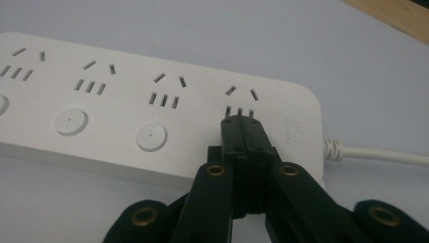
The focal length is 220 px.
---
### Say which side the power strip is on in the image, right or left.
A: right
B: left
B

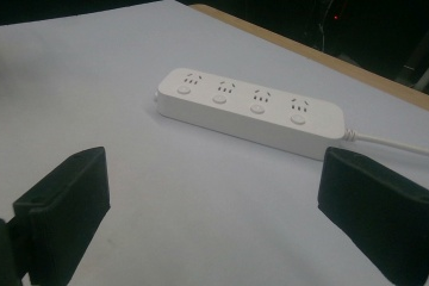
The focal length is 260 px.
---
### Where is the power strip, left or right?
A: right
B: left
A

